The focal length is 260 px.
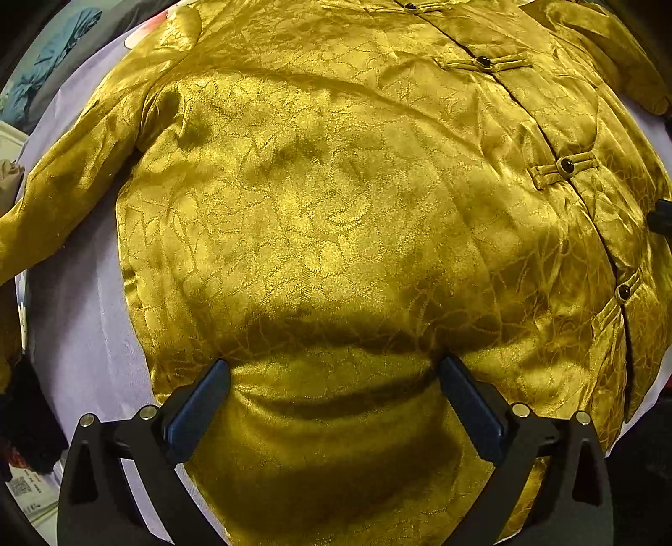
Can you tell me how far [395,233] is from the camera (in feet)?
0.331

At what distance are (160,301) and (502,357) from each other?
16.6 cm

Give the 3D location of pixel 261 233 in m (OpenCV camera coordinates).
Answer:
(-0.031, -0.021, 0.104)

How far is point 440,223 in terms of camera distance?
100mm

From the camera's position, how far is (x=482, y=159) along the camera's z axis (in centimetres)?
10.2

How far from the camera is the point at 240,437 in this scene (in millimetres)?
101

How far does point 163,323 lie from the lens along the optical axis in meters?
0.103

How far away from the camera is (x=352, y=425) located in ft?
0.333

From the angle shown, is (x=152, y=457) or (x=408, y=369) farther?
(x=408, y=369)

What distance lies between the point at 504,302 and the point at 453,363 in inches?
1.49

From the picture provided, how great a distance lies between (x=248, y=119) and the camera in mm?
106

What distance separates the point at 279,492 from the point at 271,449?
0.027 meters

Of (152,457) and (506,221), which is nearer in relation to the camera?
(152,457)

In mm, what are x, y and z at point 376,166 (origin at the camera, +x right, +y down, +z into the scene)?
(18, -51, 104)

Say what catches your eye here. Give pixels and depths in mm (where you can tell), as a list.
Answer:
- lavender sheet (80, 336)
- large gold satin jacket (336, 210): 103 mm

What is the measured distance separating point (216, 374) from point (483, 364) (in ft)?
0.384

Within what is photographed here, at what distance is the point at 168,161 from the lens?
109mm
